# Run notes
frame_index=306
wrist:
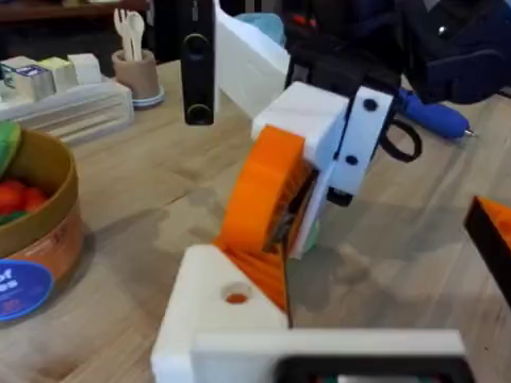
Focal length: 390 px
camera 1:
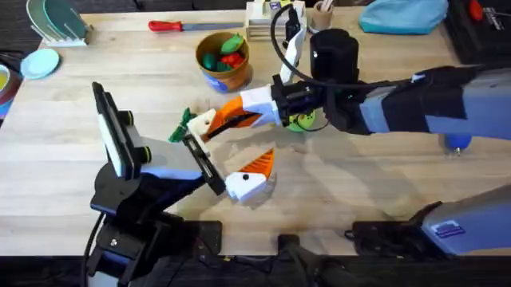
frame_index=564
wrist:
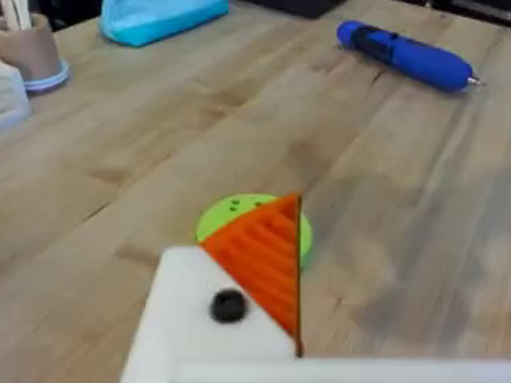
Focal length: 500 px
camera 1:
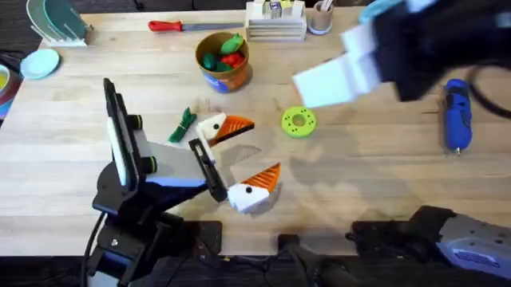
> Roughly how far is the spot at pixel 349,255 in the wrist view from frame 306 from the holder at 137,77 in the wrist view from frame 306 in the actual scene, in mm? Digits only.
394
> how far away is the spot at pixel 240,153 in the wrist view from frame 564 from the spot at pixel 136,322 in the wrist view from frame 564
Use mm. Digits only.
213
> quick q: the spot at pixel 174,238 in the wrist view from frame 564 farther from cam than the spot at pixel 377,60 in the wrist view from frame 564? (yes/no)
No.
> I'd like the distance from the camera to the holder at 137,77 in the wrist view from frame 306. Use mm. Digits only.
572
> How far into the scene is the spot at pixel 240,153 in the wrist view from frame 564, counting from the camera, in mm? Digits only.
502
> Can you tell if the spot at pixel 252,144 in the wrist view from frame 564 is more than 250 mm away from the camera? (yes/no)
Yes.
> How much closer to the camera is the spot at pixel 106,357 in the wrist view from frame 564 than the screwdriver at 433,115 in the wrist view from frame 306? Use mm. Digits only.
296
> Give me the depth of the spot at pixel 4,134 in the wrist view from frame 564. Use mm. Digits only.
509
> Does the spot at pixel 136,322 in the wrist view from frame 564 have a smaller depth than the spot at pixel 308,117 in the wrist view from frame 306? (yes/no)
No.
